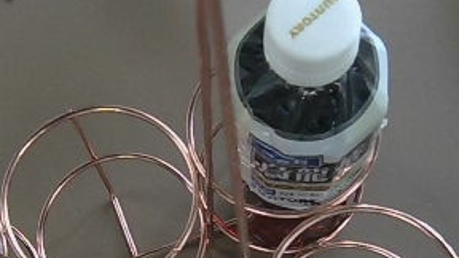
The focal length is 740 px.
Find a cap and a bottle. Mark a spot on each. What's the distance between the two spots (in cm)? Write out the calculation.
Cap: at (314, 15), depth ≈ 22.8 cm
Bottle: at (308, 64), depth ≈ 23.0 cm
Difference in the image plane ≈ 1.5 cm
Depth difference = 23.0 - 22.8 = 0.2 cm
Distance = sqrt(difference in the image plane^2 + depth difference^2) = sqrt(1.5^2 + 0.2^2) = 1.5 cm
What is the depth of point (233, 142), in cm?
27.8
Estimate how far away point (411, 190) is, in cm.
43.9
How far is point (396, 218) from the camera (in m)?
0.434
